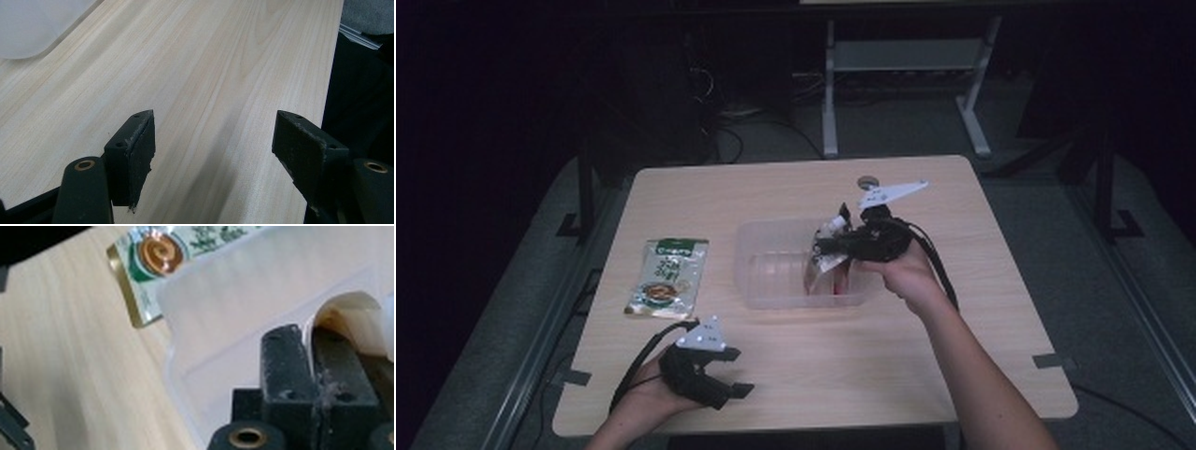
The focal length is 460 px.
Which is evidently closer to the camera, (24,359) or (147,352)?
(147,352)

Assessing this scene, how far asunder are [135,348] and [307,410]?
0.29 metres

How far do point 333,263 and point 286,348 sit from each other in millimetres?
199

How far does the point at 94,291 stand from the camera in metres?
0.43

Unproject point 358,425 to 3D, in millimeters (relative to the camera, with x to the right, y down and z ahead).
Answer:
(26, 14, 72)

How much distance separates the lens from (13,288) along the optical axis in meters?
0.47

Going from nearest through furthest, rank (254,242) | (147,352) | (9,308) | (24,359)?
(254,242) < (147,352) < (24,359) < (9,308)

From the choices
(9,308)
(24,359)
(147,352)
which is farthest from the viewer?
(9,308)

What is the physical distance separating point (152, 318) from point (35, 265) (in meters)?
0.18

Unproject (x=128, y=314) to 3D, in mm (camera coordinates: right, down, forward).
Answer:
(-54, -19, 390)

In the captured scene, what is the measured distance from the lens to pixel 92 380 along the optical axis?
35.2cm

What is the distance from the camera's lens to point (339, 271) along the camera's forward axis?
278 mm

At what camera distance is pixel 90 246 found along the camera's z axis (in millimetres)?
484

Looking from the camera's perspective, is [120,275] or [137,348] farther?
[120,275]

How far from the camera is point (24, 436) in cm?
27.9

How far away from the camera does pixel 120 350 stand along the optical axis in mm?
365

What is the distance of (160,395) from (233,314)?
8.4 centimetres

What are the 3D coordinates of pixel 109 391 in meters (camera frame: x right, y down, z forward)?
(-0.061, 0.038, 0.340)

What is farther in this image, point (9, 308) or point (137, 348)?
point (9, 308)

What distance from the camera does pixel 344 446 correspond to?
0.07 m

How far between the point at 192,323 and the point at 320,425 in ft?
0.64

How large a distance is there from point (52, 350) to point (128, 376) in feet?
0.28

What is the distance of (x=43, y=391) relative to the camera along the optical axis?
1.188 ft
